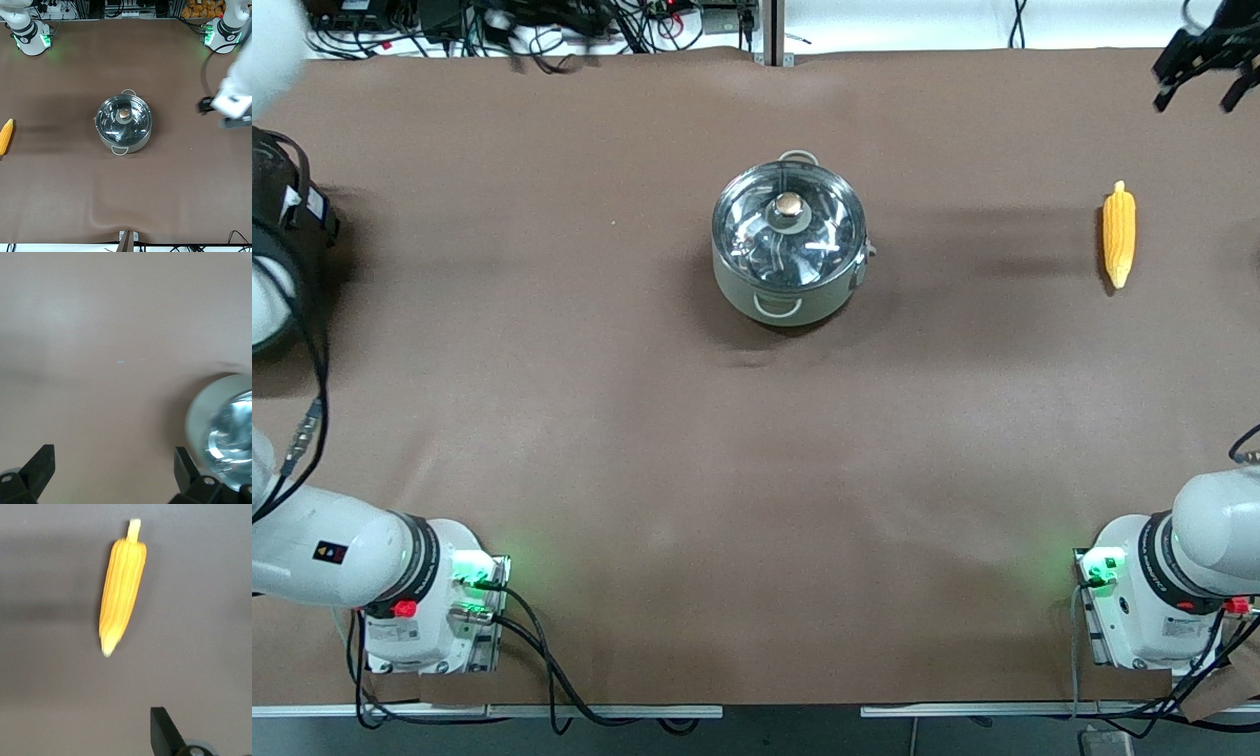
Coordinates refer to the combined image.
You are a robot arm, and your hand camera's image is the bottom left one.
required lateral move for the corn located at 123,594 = Right
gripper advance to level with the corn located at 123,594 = 0.234 m
